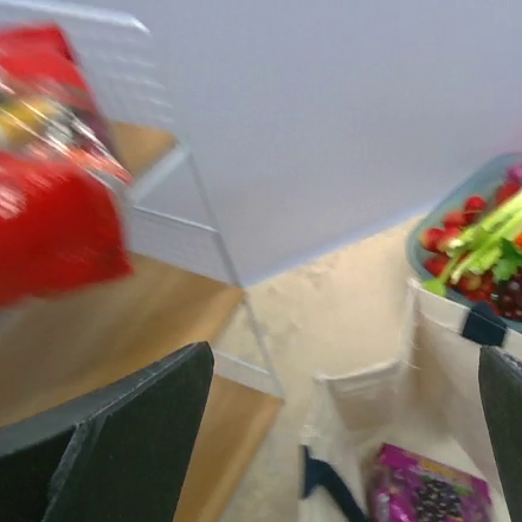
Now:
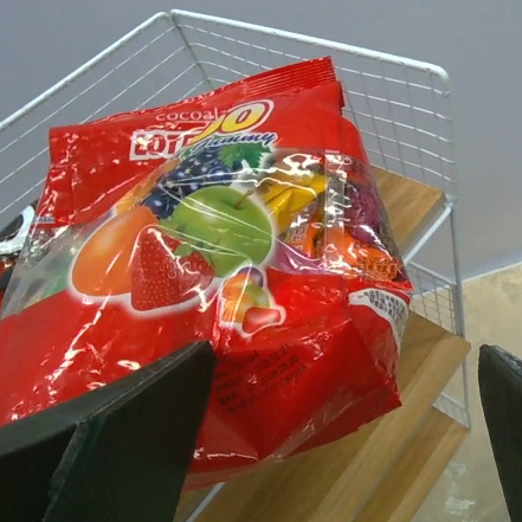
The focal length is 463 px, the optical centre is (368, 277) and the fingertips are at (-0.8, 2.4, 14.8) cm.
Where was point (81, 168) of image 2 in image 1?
out of view
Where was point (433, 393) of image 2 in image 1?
[211, 334]
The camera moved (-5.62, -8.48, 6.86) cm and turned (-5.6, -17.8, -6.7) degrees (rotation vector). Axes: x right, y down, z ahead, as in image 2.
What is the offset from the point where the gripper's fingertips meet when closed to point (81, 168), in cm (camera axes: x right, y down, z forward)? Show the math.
Same point in image 1: out of view, so can't triangulate
Depth ≈ 18.4 cm
Right of the camera ≈ -11.6 cm
Down from the camera ≈ -4.4 cm
Offset = (right, down, depth) − fingertips = (-11.6, -4.4, 18.4) − (-0.8, 2.4, 14.8) = (-10.8, -6.8, 3.6) cm
Between the fingers? no
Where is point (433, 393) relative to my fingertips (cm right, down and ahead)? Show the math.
Same point in image 1: (211, 334)
Lens distortion: small
Corrected for the turn = (211, 334) rotated by (5.6, 17.8, 6.7) degrees = (358, 277)
Disparity in y = 277 − 393 = -116 px
Pixels from centre = 277 − 277 = 0 px
Depth = (focal length × move down − pixels from centre × move ahead) ÷ disparity = (463 × (-8.48) − 0 × 6.86) ÷ (-116) = (-3926.24 − 0) ÷ (-116) = -3926.24 ÷ (-116) = 33.8 cm
Right of the camera = (x − centre x) × depth ÷ focal length = (433 − 368) × 33.8 ÷ 463 = 4.7 cm
Down from the camera = (y − centre y) × depth ÷ focal length = (393 − 277) × 33.8 ÷ 463 = 8.5 cm
Offset = (right, down, depth) − fingertips = (4.7, 8.5, 33.8) − (-0.8, 2.4, 14.8) = (5.5, 6.1, 19.0) cm
Between the fingers? no
